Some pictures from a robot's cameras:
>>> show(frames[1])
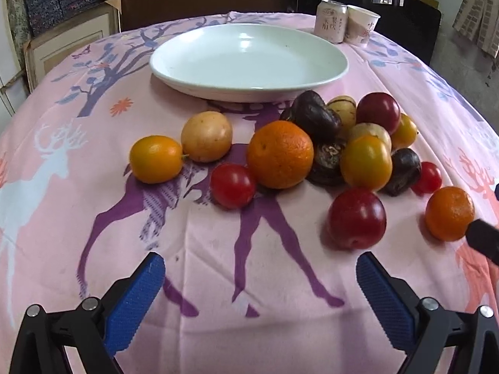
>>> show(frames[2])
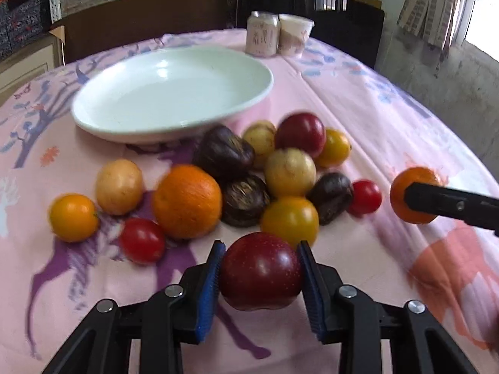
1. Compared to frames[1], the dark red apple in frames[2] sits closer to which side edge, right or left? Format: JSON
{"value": "left"}
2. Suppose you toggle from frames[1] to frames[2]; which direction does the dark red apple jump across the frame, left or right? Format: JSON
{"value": "left"}
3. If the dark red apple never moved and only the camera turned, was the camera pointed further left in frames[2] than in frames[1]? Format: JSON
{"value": "no"}
